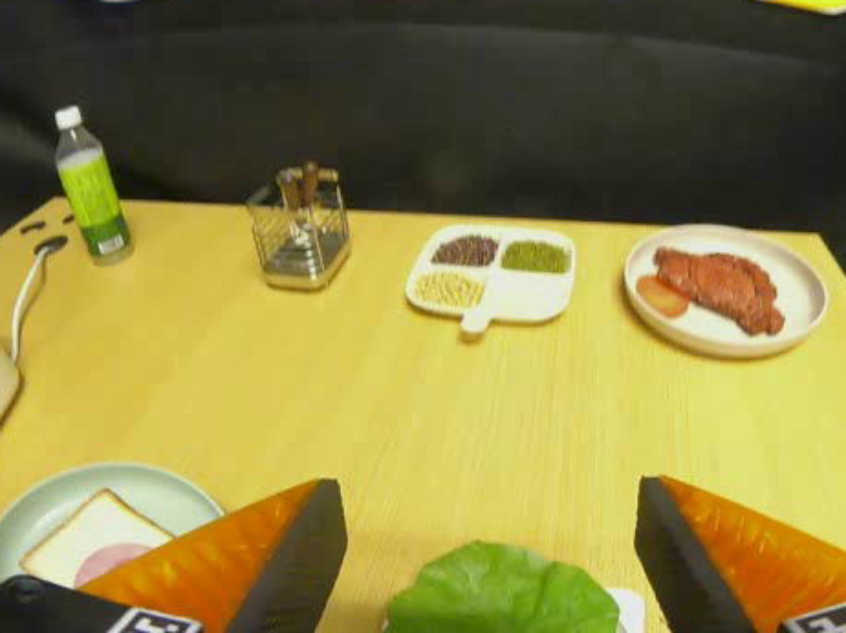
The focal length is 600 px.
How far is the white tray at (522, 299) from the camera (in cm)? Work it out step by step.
Physical size ≈ 16.1 cm
Opposite edges: (410, 272), (572, 289)
Size in the image = √((572 - 410)² + (289 - 272)²) = 163 px
Distance = focal length × physical size / size in the image = 600 × 16.1 / 163 = 59.3 cm
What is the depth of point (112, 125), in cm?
76.6
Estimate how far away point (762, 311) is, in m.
0.501
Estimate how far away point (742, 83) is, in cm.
67.7
